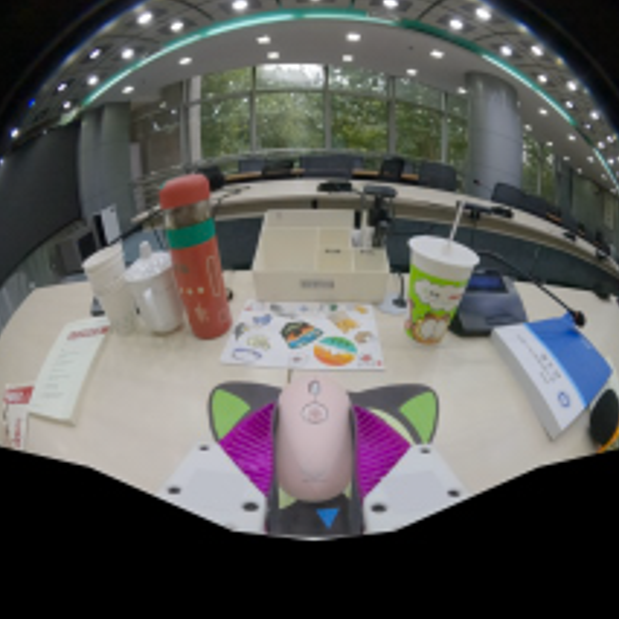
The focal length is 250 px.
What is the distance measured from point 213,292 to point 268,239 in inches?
7.00

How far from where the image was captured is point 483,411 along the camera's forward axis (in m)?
0.23

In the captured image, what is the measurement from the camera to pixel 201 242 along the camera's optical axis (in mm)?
277

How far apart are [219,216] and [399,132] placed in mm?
4586

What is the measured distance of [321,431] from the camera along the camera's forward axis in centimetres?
12.6

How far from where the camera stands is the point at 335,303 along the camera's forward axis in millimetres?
413

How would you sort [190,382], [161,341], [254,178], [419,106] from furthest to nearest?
[419,106] > [254,178] > [161,341] > [190,382]

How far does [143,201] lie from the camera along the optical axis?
13.898ft

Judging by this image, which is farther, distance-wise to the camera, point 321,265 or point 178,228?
point 321,265

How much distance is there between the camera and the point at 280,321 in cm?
37.9

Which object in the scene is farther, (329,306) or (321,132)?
(321,132)

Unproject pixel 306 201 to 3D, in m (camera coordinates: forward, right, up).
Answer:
(1.363, -0.018, 0.613)

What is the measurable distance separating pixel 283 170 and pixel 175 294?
267.1 centimetres

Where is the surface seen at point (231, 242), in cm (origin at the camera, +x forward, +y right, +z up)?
(174.1, -56.9, 48.4)

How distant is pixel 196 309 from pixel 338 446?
265 mm

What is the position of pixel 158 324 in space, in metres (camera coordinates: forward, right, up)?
(0.328, -0.223, -0.021)

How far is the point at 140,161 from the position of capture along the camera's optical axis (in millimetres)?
3726

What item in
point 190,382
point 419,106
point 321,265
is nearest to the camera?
point 190,382

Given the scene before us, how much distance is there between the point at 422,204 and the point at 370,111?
13.451 ft

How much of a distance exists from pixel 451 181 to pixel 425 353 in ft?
9.66

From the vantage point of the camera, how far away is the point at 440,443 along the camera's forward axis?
0.21 meters

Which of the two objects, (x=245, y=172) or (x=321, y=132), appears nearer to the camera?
(x=245, y=172)

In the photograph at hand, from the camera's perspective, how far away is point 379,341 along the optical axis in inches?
13.36
